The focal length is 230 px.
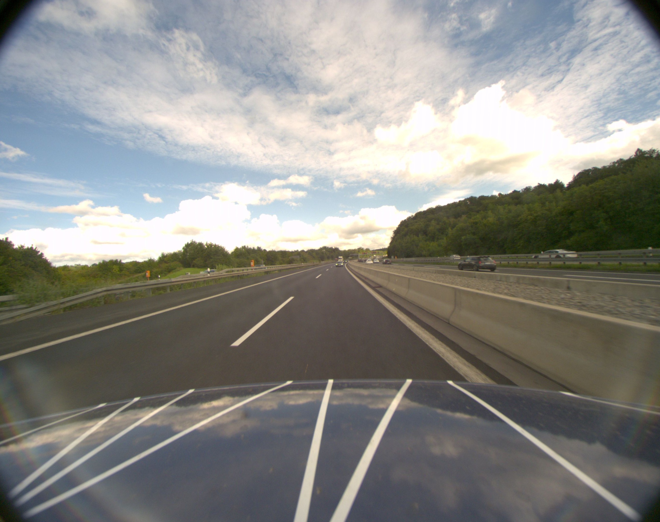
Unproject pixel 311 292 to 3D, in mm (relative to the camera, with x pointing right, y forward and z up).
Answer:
(-1069, 12603, -1551)

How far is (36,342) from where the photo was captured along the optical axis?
5.32 meters

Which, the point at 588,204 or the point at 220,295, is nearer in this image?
the point at 220,295

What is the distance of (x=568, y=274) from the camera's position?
52.6 feet

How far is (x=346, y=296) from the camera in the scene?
10788 millimetres

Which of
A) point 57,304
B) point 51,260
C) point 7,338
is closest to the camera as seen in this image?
point 7,338

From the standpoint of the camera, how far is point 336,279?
67.1 feet

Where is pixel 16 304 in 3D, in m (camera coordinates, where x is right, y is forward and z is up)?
(-12.12, 8.94, -1.59)

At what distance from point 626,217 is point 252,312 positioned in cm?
6336

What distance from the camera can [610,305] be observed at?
13.5ft

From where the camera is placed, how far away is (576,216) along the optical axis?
45.7 m

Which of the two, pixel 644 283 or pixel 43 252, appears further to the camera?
pixel 43 252

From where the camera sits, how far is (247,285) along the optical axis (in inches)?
663

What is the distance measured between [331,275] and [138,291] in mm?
17609

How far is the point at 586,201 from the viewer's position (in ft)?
152

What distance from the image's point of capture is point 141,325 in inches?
255

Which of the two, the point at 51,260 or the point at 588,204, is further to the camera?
the point at 51,260

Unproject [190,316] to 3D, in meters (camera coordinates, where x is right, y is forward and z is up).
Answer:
(-4.59, 7.55, -1.72)

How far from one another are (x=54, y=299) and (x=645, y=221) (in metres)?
69.6

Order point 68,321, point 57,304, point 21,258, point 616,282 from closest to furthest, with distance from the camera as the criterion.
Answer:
1. point 68,321
2. point 57,304
3. point 616,282
4. point 21,258

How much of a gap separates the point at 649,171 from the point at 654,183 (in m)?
3.95

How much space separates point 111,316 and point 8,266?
172ft

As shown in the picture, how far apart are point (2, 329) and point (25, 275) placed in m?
57.1
